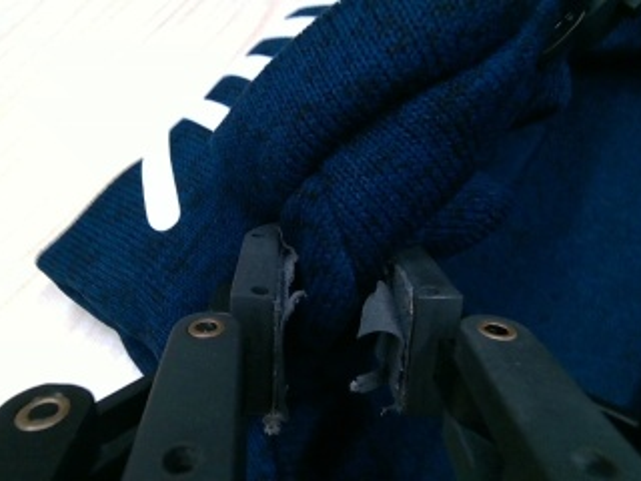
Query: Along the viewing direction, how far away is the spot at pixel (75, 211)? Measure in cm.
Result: Roughly 15.7 centimetres.
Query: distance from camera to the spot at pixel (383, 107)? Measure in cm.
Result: About 8.5 centimetres from the camera.
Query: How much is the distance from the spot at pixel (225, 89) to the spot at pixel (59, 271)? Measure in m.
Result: Straight line: 0.097 metres.
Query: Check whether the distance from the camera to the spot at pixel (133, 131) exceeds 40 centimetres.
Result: No.
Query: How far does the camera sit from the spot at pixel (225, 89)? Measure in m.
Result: I'd estimate 0.178 metres.
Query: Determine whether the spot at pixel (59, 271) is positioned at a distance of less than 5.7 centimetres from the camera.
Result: No.
